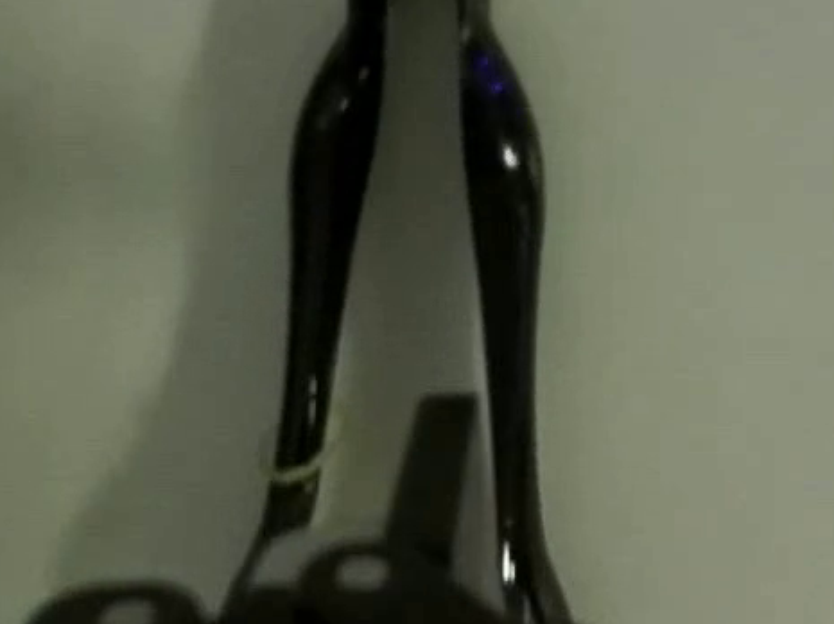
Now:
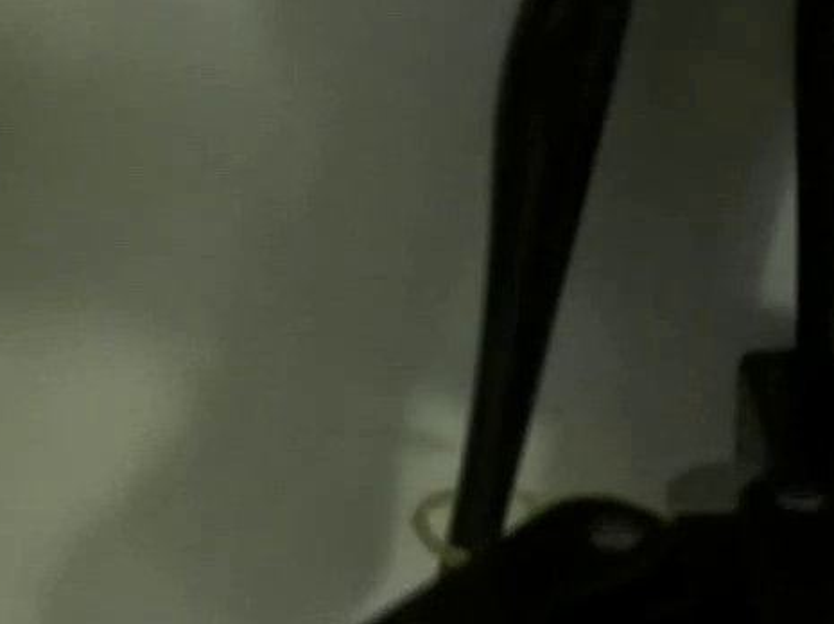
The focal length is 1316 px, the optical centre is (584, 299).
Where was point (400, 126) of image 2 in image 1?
[293, 225]
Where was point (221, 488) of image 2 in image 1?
[211, 488]
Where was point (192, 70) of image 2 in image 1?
[161, 207]
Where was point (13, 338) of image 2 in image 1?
[66, 399]
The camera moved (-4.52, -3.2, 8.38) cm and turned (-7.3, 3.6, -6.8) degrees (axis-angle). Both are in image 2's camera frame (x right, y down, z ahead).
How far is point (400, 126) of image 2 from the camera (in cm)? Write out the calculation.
Match in image 1: (293, 225)
Lens distortion: small
Corrected for the turn = (293, 225) rotated by (7.3, -3.6, 6.8) degrees = (221, 12)
Disparity in x = 221 − 400 = -179 px
Pixels from centre = 221 − 584 = -363 px
Depth = (focal length × move right − pixels from centre × move ahead) / disparity = (1316 × (-4.52) − (-363) × 8.38) / (-179) = (-5948.32 − (-3041.94)) / (-179) = -2906.38 / (-179) = 16.2 cm
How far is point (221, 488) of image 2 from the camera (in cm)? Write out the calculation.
Match in image 1: (211, 488)
Lens distortion: small
Corrected for the turn = (211, 488) rotated by (7.3, -3.6, 6.8) degrees = (113, 271)
Disparity in y = 271 − 488 = -217 px
Pixels from centre = 271 − 299 = -28 px
Depth = (focal length × move down − pixels from centre × move ahead) / disparity = (1316 × (-3.2) − (-28) × 8.38) / (-217) = (-4211.2 − (-234.64)) / (-217) = -3976.56 / (-217) = 18.3 cm
